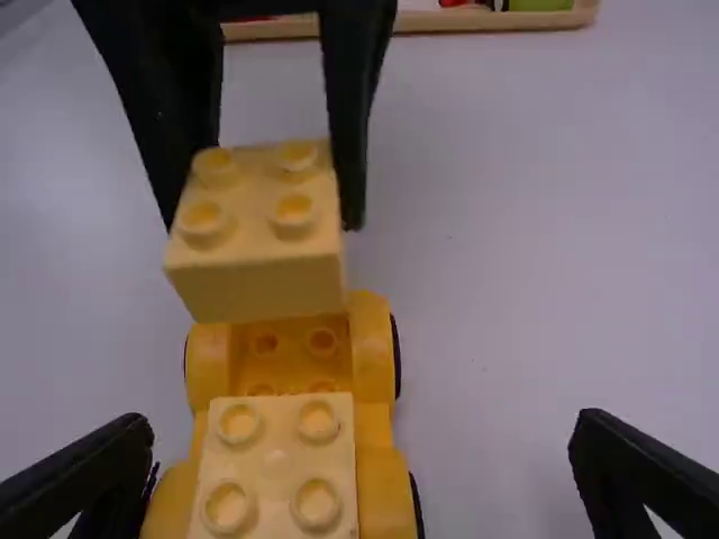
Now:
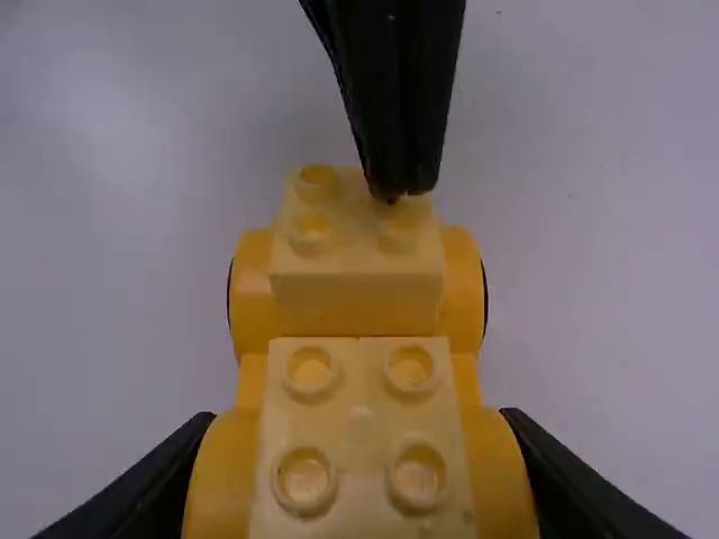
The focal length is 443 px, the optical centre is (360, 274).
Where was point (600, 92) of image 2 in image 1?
[482, 149]
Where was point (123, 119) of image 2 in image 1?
[74, 198]
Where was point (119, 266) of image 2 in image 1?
[68, 324]
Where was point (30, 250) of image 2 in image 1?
out of view
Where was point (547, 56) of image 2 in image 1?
[441, 121]
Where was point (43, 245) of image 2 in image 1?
[0, 311]
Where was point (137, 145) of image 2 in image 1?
[86, 220]
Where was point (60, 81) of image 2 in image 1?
[18, 167]
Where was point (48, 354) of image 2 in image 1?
[3, 403]
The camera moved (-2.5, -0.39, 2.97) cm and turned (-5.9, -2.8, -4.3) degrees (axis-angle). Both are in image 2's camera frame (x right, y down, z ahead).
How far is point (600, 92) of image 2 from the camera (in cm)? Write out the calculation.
Match in image 1: (482, 149)
Lens distortion: small
Corrected for the turn = (482, 149) rotated by (5.9, 2.8, 4.3) degrees = (522, 107)
Shift in x = 522 - 600 = -78 px
Pixels from centre = 522 - 360 = 162 px
Depth = (focal length * move right - pixels from centre * move ahead) / shift = (443 * (-2.5) - 162 * 2.97) / (-78) = (-1107.5 - 481.14) / (-78) = -1588.64 / (-78) = 20.4 cm
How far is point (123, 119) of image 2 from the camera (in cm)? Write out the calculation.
Match in image 1: (74, 198)
Lens distortion: small
Corrected for the turn = (74, 198) rotated by (5.9, 2.8, 4.3) degrees = (105, 132)
Shift in x = 105 - 123 = -18 px
Pixels from centre = 105 - 360 = -255 px
Depth = (focal length * move right - pixels from centre * move ahead) / shift = (443 * (-2.5) - (-255) * 2.97) / (-18) = (-1107.5 - (-757.35)) / (-18) = -350.15 / (-18) = 19.5 cm
